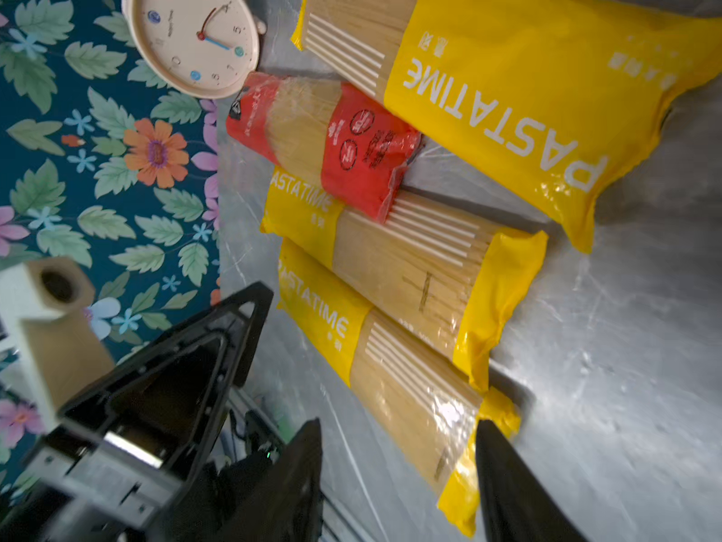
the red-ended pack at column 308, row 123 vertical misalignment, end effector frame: 7.0 cm up
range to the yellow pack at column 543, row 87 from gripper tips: 14.9 cm
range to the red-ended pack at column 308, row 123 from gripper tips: 24.9 cm
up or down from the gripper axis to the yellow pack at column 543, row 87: up
